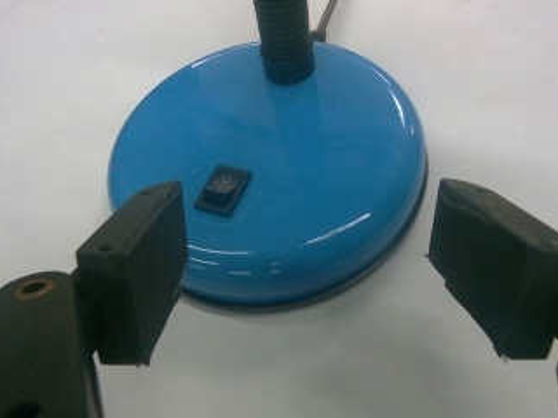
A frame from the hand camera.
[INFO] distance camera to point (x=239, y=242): 13.5 cm
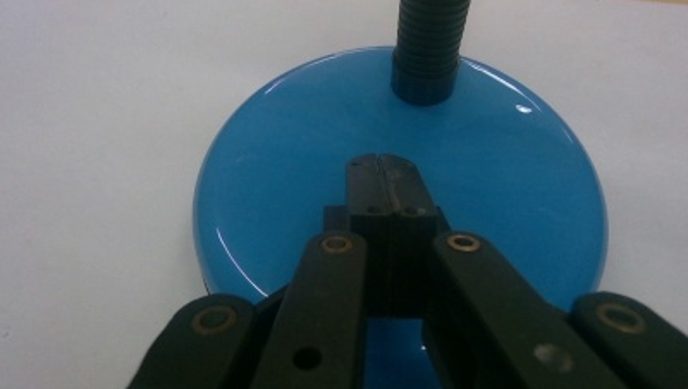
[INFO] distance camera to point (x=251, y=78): 19.1 cm
